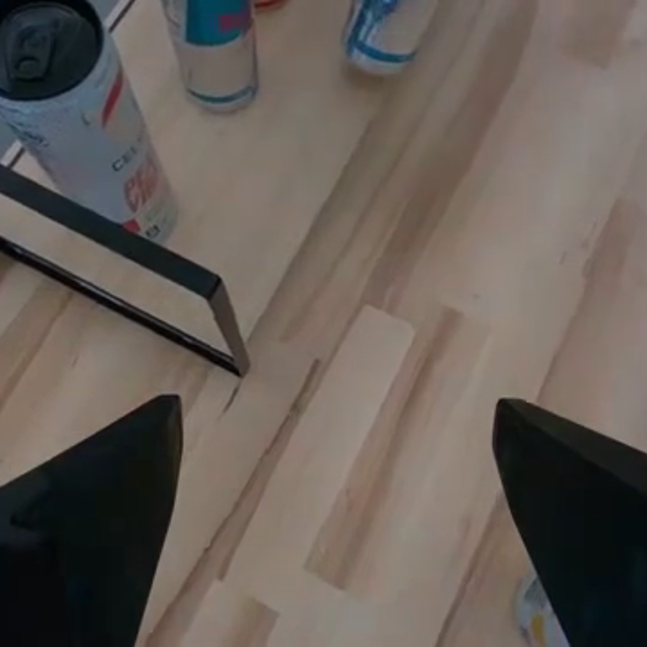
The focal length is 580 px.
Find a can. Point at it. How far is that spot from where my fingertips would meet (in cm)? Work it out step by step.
Where the fingertips would meet: pixel (354, 431), depth: about 11.0 cm
Can: pixel (42, 56), depth: about 22.7 cm
Ahead = object depth - fingertip depth = 22.7 - 11.0 = 11.7 cm
Right of the fingertips: about -11.2 cm
Down from the fingertips: about -12.6 cm
Total distance = sqrt(ahead^2 + right^2 + down^2) = sqrt(11.7^2 + (-11.2)^2 + (-12.6)^2) = 20.5 cm
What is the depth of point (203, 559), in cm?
36.7
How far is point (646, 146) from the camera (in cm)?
44.9
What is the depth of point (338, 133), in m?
0.40
